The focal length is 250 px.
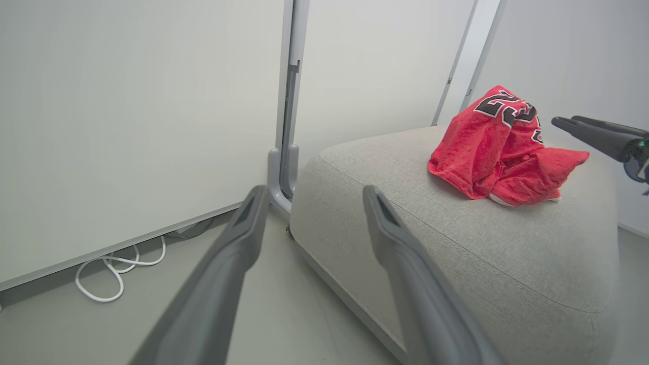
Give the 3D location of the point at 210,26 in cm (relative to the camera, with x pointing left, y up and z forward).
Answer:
(24.3, 31.7, 51.8)

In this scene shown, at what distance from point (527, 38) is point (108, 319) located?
1.786 m

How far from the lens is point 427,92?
1.316 meters

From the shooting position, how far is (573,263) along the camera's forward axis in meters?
0.306

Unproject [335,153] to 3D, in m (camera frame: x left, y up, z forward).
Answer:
(-0.024, 0.048, 0.551)

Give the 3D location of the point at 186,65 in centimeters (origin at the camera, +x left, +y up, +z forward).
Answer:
(29.4, 23.4, 51.8)

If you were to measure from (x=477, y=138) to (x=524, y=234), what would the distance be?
16.0 cm

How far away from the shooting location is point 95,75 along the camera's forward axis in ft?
1.387

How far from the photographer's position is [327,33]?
72.6cm

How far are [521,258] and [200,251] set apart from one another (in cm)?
71.7

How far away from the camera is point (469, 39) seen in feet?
4.214

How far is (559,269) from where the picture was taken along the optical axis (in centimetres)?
29.7

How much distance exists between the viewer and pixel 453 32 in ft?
3.982

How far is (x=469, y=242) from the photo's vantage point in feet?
1.107

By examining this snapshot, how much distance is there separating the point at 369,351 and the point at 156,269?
54.8cm

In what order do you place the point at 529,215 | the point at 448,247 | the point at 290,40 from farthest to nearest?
1. the point at 290,40
2. the point at 529,215
3. the point at 448,247

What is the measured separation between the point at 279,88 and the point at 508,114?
54.7cm

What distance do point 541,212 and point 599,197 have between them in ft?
0.842

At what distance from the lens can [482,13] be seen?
3.954 feet

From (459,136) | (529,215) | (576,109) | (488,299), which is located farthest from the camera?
(576,109)

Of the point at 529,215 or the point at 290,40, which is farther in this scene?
the point at 290,40

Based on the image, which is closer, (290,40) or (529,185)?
(529,185)

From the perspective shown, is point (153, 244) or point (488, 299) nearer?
point (488, 299)
